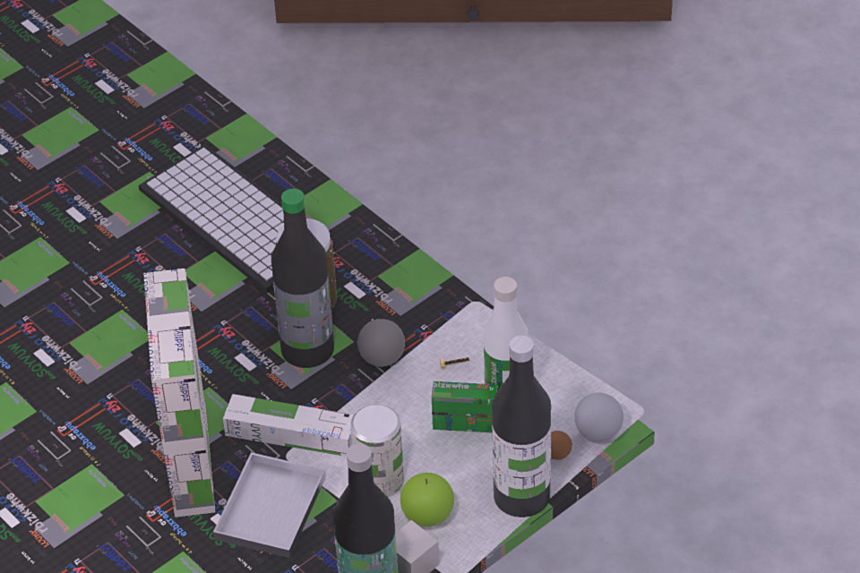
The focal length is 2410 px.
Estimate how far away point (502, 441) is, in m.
3.104
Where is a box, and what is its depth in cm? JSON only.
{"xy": [178, 392], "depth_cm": 304.1}
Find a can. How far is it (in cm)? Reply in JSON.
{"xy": [382, 444], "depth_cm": 314.9}
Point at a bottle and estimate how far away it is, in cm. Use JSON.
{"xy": [364, 520], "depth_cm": 294.5}
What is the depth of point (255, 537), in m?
3.188
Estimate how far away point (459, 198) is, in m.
4.713
